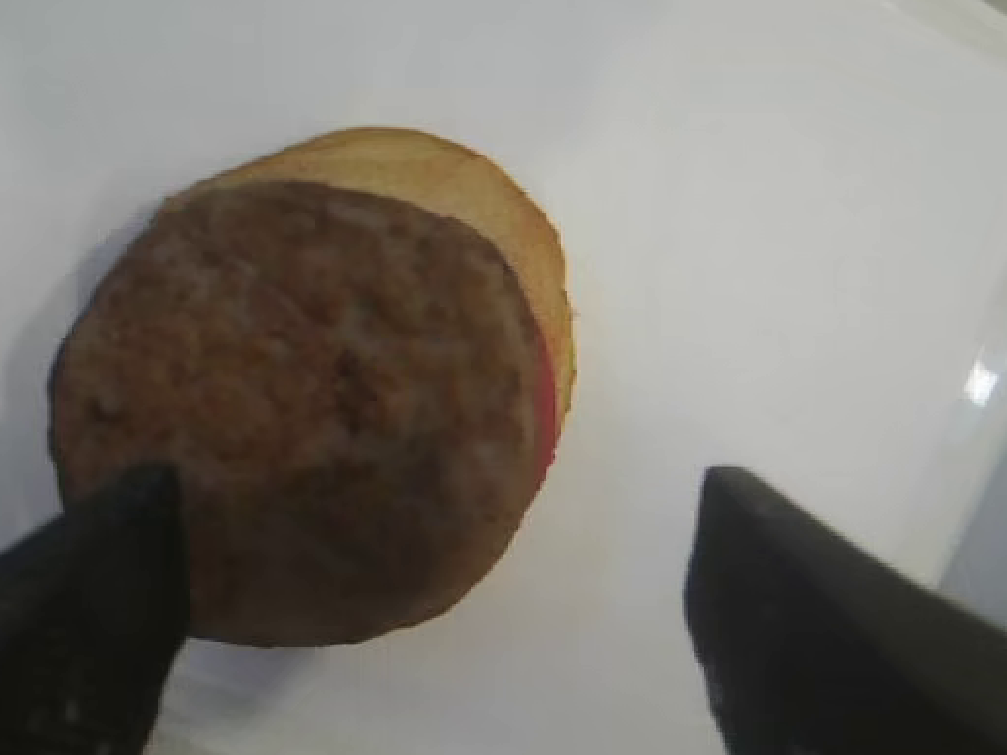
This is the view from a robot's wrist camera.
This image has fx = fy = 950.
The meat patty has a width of 8.9 cm.
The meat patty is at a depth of 17.1 cm.
